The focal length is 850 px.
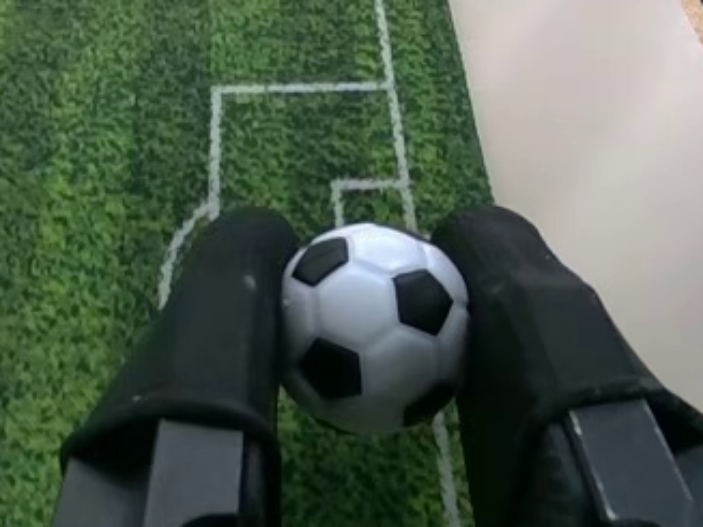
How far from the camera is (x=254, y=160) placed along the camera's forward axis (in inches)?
5.53

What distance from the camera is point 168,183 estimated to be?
0.453 ft

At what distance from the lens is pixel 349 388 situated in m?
0.082

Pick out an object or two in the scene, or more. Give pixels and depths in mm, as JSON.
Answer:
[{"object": "soccer ball", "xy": [372, 328], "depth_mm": 81}]

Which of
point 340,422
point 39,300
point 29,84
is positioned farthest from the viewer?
point 29,84

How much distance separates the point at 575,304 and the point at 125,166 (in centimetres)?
8.8

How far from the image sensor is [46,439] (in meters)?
0.115

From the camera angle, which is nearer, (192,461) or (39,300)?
(192,461)

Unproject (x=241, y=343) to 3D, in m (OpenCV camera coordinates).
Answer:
(-0.009, 0.007, 0.070)

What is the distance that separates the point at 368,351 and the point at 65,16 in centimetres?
11.2

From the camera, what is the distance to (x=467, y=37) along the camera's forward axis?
0.157 m

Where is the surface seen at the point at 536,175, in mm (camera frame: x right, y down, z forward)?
(30, -15, 140)

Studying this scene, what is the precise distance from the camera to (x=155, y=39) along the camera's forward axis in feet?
0.511

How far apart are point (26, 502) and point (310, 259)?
0.055 metres

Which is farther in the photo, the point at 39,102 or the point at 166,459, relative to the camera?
the point at 39,102

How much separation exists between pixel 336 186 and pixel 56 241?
45 millimetres

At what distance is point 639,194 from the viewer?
13.8 cm

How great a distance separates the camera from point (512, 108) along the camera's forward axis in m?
0.147
